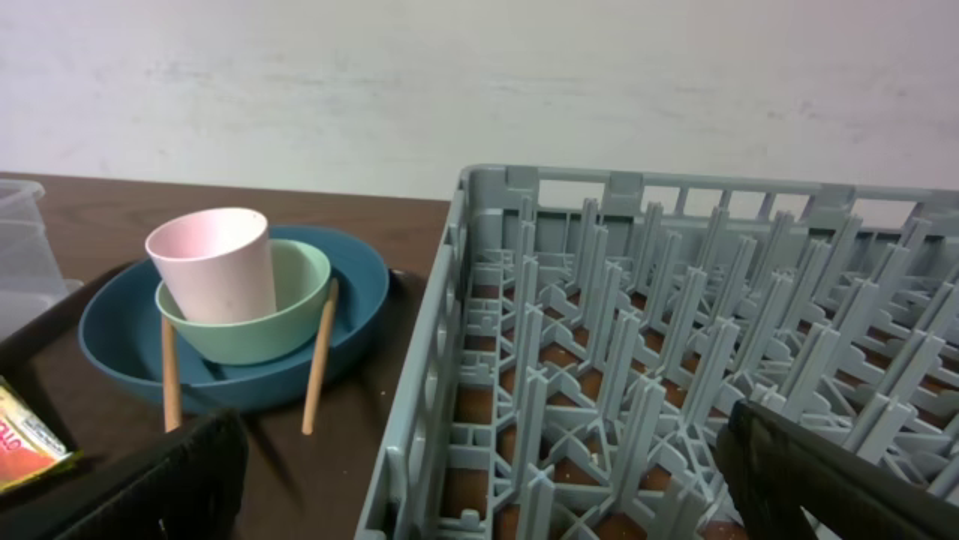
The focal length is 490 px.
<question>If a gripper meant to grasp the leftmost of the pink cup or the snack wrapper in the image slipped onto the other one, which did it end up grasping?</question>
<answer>the pink cup</answer>
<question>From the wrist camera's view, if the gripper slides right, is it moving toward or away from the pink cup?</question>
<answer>away from</answer>
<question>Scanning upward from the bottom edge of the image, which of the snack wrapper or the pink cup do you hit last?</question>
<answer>the pink cup</answer>
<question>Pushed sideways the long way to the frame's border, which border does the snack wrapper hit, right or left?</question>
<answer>right</answer>
